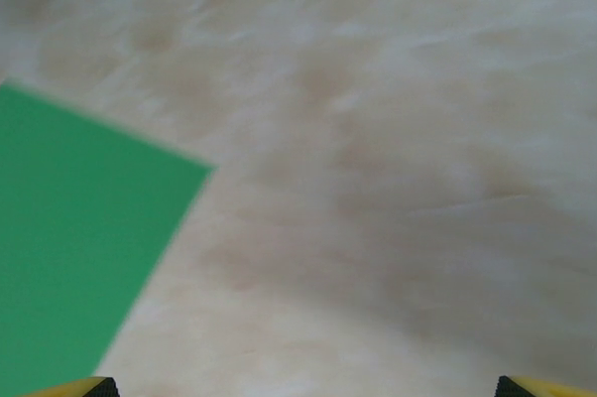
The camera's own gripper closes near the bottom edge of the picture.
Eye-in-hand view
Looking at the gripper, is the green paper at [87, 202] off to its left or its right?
Left, I think.
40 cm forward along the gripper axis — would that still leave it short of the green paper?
No
